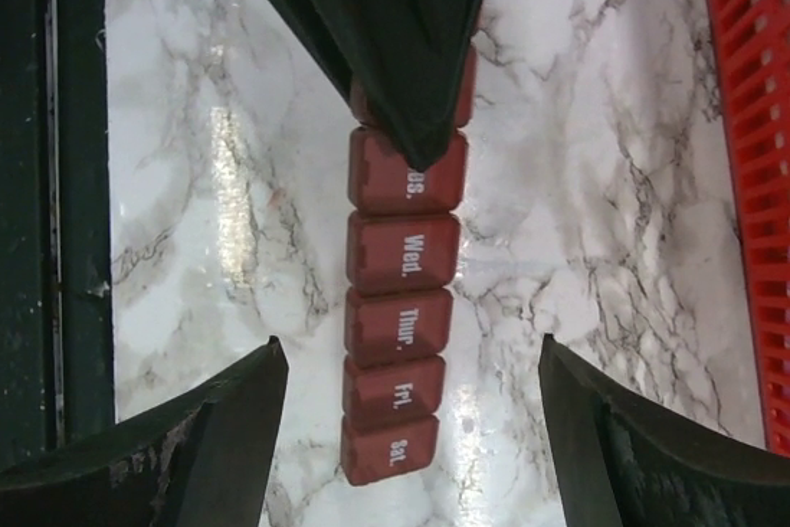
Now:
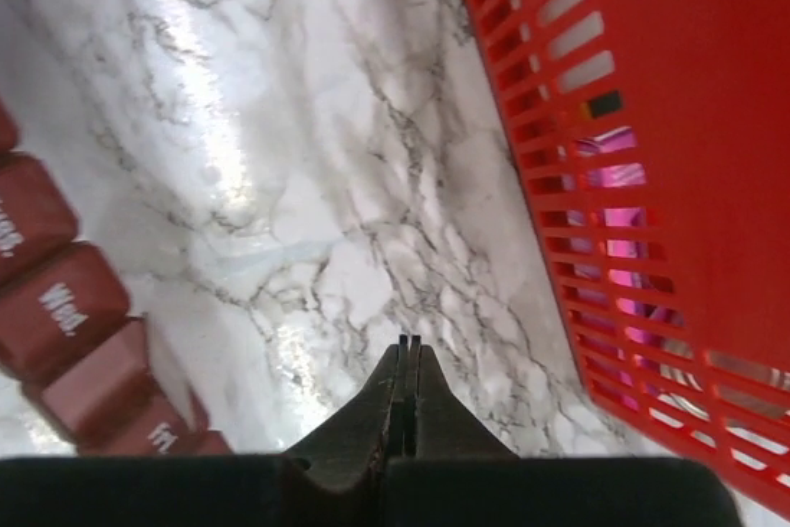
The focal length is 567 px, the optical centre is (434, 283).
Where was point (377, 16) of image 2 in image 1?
[637, 88]
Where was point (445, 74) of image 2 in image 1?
[688, 143]
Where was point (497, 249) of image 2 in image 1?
[705, 310]
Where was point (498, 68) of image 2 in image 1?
[741, 143]
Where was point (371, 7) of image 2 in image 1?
[633, 80]
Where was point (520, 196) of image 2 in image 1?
[738, 265]
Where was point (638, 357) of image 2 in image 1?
out of view
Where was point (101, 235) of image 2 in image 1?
hidden
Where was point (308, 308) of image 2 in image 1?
[523, 317]
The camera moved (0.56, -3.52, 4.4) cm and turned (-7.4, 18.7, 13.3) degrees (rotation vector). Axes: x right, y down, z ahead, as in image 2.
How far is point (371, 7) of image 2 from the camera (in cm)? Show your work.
Same point in image 1: (633, 80)
Lens distortion: small
Without the rotation = (633, 80) rotated by (7.4, -18.7, -13.3) degrees = (387, -16)
Parallax in y = -16 − 7 = -23 px
Pixels from centre = -16 − 283 = -299 px
Depth = (focal length × move down − pixels from centre × move ahead) / parallax = (567 × (-3.52) − (-299) × 4.4) / (-23) = (-1995.84 − (-1315.6)) / (-23) = -680.24 / (-23) = 29.6 cm
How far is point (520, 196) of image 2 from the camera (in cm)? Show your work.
Same point in image 1: (738, 265)
Lens distortion: small
Without the rotation = (738, 265) rotated by (7.4, -18.7, -13.3) degrees = (515, 153)
Parallax in y = 153 − 196 = -43 px
Pixels from centre = 153 − 283 = -130 px
Depth = (focal length × move down − pixels from centre × move ahead) / parallax = (567 × (-3.52) − (-130) × 4.4) / (-43) = (-1995.84 − (-572)) / (-43) = -1423.84 / (-43) = 33.1 cm
